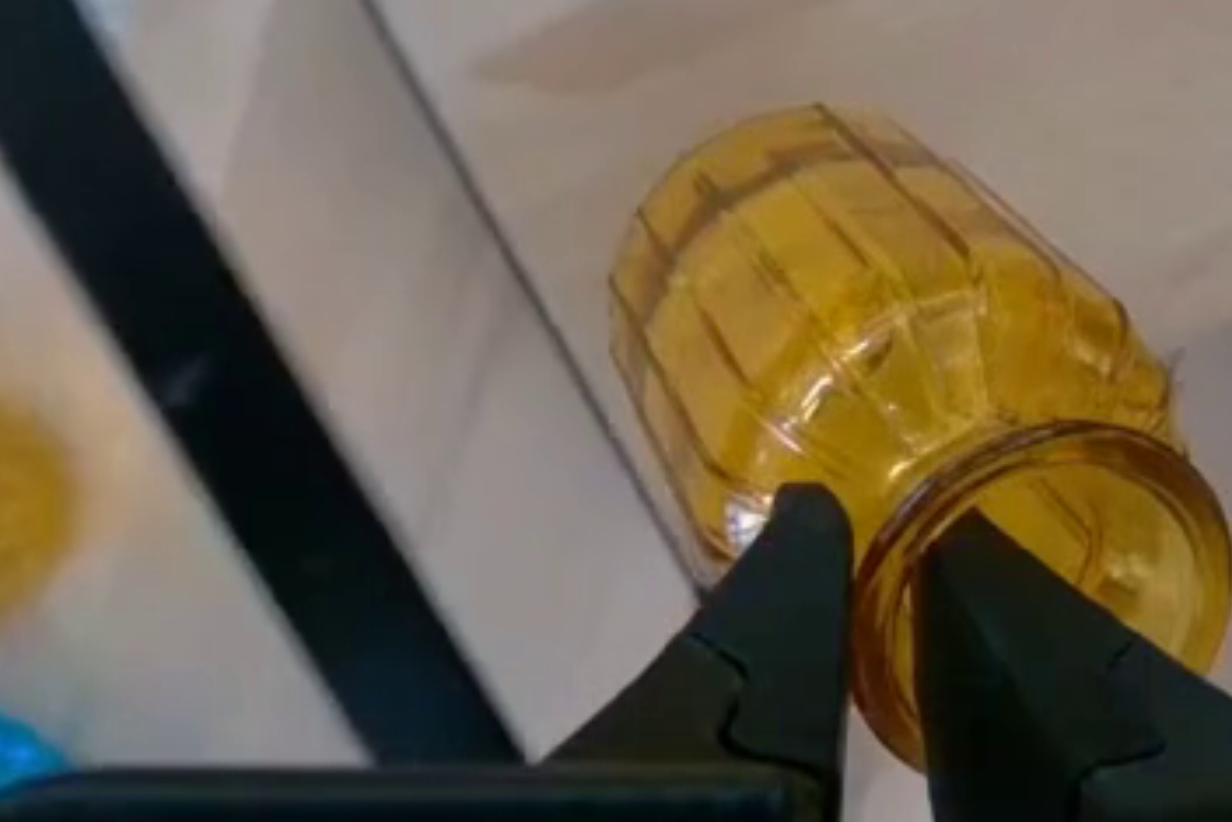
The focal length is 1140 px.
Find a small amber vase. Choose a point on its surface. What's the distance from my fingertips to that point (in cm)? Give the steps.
Where the fingertips would meet: pixel (889, 548), depth ≈ 11.0 cm
Small amber vase: pixel (873, 351), depth ≈ 11.3 cm
Ahead = object depth − fingertip depth = 11.3 − 11.0 = 0.3 cm
Right of the fingertips ≈ -0.1 cm
Down from the fingertips ≈ -1.9 cm
Total distance = √(ahead² + right² + down²) = √(0.3² + (-0.1)² + (-1.9)²) = 1.9 cm
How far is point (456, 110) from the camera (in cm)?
20.8
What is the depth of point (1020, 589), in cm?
8.3
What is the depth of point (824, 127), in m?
0.164
